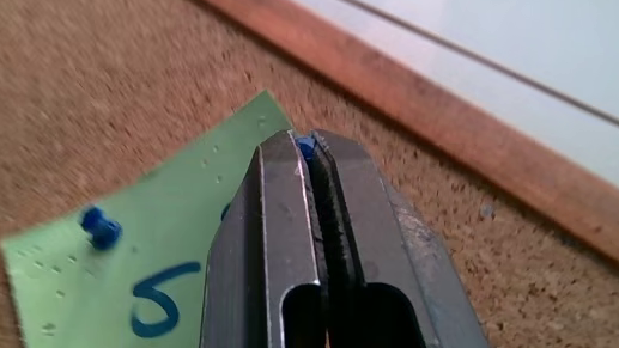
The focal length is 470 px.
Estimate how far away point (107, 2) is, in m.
0.161
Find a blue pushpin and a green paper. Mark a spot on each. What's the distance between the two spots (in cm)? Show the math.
Blue pushpin: pixel (105, 232), depth ≈ 11.3 cm
Green paper: pixel (71, 290), depth ≈ 11.0 cm
Offset in the image plane ≈ 1.5 cm
Depth offset = 11.3 − 11.0 = 0.3 cm
Distance = √(offset in the image plane² + depth offset²) = √(1.5² + 0.3²) = 1.5 cm
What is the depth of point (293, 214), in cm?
6.9
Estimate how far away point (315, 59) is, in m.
0.140
